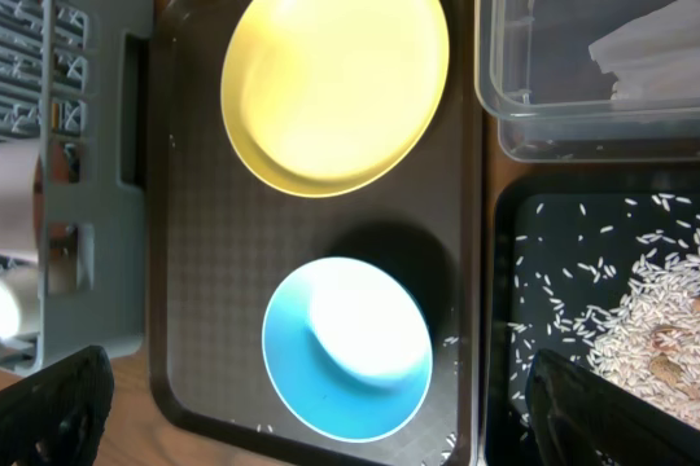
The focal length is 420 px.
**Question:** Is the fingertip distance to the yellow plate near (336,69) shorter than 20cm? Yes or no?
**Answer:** No.

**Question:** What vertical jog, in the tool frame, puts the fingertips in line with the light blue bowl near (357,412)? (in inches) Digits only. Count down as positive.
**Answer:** 6.6

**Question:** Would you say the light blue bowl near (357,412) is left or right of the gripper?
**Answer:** right

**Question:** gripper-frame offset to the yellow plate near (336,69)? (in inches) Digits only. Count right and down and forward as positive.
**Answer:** 0.6, -2.0, 10.9

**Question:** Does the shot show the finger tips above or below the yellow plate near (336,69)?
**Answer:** Below.

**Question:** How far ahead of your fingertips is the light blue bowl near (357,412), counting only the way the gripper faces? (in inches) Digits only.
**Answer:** 5.7

